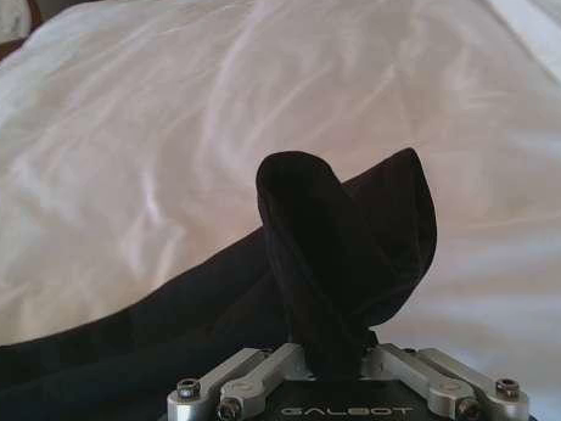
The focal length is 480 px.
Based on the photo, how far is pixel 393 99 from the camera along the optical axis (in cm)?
55.8

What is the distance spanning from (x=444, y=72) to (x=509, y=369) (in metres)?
0.41

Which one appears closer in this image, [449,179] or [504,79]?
[449,179]

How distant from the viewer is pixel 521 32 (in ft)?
1.92

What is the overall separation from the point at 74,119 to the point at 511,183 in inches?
25.07

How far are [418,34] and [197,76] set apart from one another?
1.116ft

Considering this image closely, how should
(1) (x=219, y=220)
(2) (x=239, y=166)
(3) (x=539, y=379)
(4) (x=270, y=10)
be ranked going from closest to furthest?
(3) (x=539, y=379) < (1) (x=219, y=220) < (2) (x=239, y=166) < (4) (x=270, y=10)

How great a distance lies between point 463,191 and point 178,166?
0.32 metres

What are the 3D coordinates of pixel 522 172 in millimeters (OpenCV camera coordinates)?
(206, -33, 395)

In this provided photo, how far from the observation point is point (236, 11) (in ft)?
3.37

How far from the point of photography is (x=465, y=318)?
296mm

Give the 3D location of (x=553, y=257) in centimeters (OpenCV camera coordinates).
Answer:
(18.7, 3.2, 31.5)

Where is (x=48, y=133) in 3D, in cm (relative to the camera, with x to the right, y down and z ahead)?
(-35.1, -11.6, 74.2)

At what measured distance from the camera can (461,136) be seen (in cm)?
45.9

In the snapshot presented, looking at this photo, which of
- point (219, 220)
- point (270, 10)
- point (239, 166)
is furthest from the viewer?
point (270, 10)

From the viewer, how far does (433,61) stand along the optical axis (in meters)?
0.60

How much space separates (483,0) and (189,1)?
28.36 inches

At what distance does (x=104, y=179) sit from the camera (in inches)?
22.91

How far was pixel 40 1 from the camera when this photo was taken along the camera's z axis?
9.069 ft

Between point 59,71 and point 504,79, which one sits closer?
point 504,79

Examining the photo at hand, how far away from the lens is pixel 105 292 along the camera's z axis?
0.43m

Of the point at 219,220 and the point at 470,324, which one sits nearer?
the point at 470,324

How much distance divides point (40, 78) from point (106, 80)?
17.2 cm
